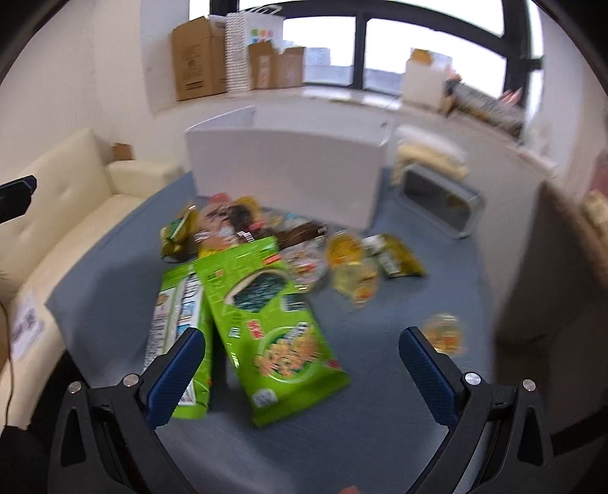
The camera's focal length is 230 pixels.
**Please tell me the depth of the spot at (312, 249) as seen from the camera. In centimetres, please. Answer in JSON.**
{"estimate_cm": 25.6}

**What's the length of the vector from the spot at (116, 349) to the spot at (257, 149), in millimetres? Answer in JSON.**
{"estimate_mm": 278}

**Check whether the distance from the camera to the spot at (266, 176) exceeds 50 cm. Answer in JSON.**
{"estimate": false}

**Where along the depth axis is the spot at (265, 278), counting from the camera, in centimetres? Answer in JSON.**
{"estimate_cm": 18.9}

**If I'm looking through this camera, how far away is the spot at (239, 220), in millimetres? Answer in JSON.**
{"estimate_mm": 251}

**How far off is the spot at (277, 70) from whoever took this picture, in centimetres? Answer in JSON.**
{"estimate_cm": 66.1}

